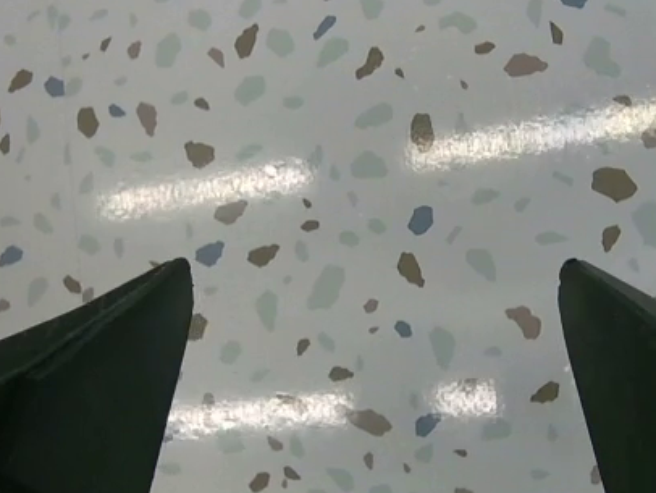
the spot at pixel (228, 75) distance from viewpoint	35.9 centimetres
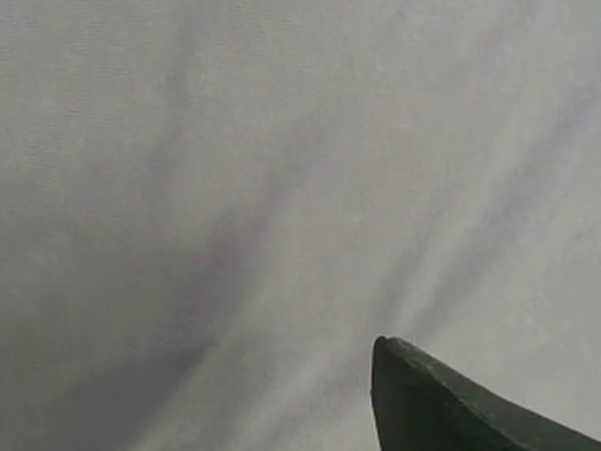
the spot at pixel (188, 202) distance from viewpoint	17.2 centimetres
